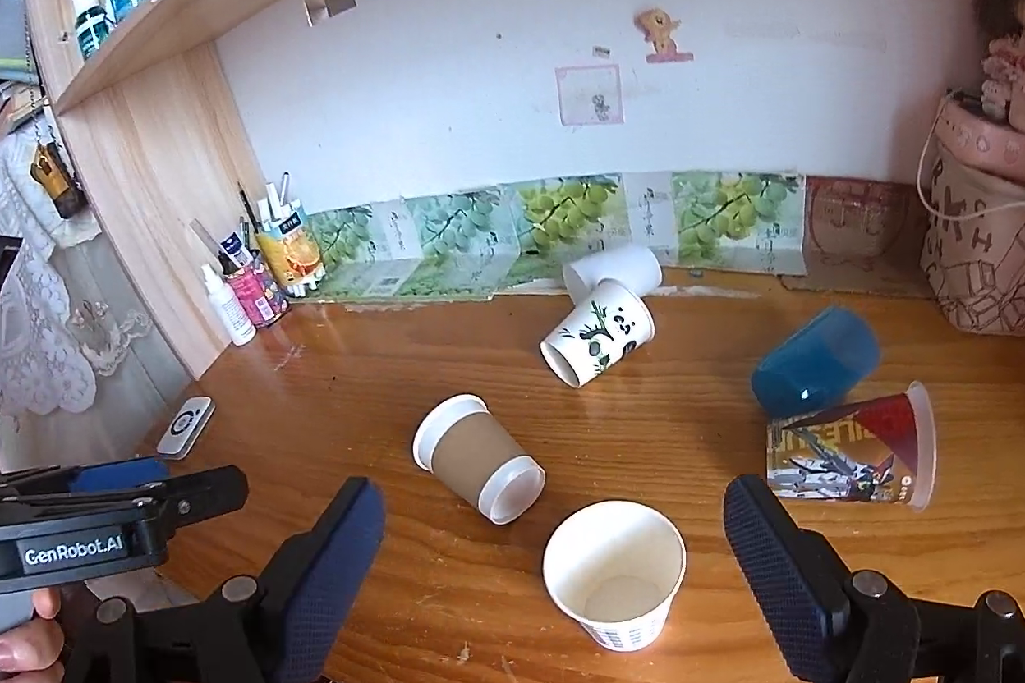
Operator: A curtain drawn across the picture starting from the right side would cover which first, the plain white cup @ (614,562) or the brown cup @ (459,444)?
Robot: The plain white cup
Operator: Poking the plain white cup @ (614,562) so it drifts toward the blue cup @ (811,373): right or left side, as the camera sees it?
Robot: Left
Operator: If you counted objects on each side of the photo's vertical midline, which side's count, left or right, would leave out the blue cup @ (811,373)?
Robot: Left
